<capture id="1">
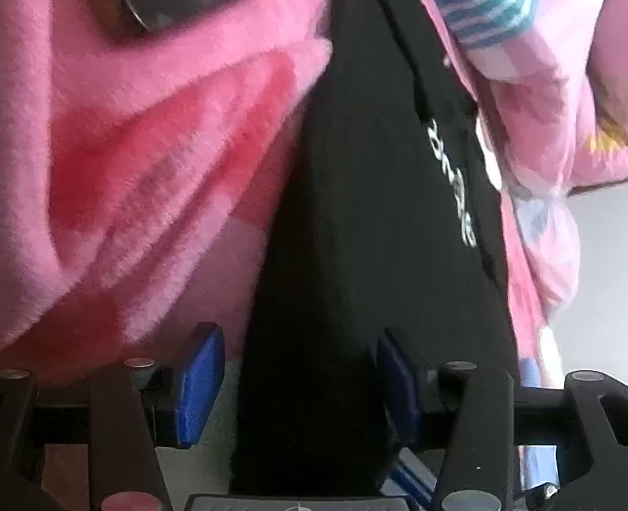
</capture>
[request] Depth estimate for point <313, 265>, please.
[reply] The estimated depth of point <313, 265> from the camera is 16.3 centimetres.
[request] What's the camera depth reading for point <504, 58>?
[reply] Point <504, 58> appears at a camera distance of 68.5 centimetres.
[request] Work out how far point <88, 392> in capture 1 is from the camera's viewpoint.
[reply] The range from the camera to point <88, 392> in capture 1 is 9.1 centimetres.
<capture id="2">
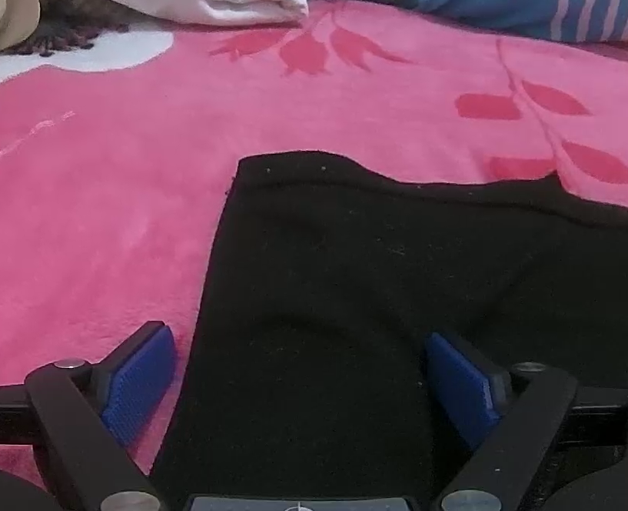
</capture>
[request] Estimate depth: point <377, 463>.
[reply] Along the camera's viewing axis, point <377, 463> is 12.4 centimetres out.
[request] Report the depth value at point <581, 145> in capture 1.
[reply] The distance between the lens and point <581, 145> in capture 1 is 97.0 centimetres.
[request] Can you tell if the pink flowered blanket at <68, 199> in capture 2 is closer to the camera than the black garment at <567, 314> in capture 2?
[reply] No
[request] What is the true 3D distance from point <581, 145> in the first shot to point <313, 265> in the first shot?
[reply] The direct distance between point <581, 145> in the first shot and point <313, 265> in the first shot works out to 96.7 centimetres.
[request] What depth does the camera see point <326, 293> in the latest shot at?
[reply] The photo places point <326, 293> in the latest shot at a depth of 16.4 centimetres.
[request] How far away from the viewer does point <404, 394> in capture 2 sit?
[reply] In camera coordinates, point <404, 394> in capture 2 has a depth of 13.8 centimetres.
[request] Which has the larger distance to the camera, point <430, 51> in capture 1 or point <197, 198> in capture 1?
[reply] When point <430, 51> in capture 1 and point <197, 198> in capture 1 are compared by camera distance, the farther is point <430, 51> in capture 1.
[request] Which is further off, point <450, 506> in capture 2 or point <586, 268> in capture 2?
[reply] Of point <450, 506> in capture 2 and point <586, 268> in capture 2, the one farther from the camera is point <586, 268> in capture 2.
